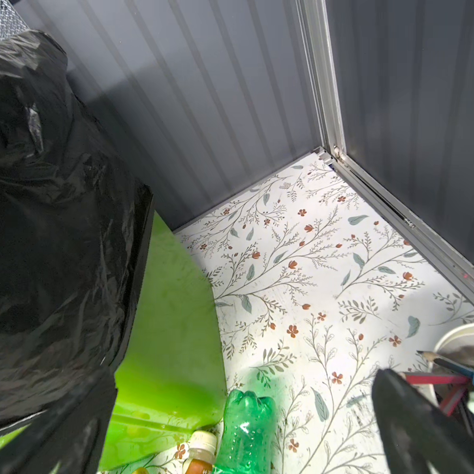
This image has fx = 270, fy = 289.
Relative to the gripper, how far over to the left or right is the green bottle at pixel (251, 412)? Use mm. A rough figure will do. From here, 10 mm right.
From the wrist camera, does the small amber-brown bottle at pixel (204, 440) show up left or right of the gripper? From what I can see, left.
If we only count the gripper's forward direction, how far is the green bottle at pixel (251, 412) from the fingertips? Use mm. A rough figure will do. 119 mm forward.
How far ahead of the fingertips, along the gripper's axis, is the small amber-brown bottle at pixel (204, 440)? Use mm. A rough figure will do. Approximately 118 mm.
In the gripper's own coordinates, how far up or down is the small amber-brown bottle at pixel (204, 440) from its approach axis? Use mm. A rough figure will do. That's 265 mm down, gripper frame.
Determine the vertical component, in the gripper camera image, of the green bottle at pixel (251, 412)'s offset from the gripper's pointing line. Use mm. A rough figure will do. A correction of 215 mm down.
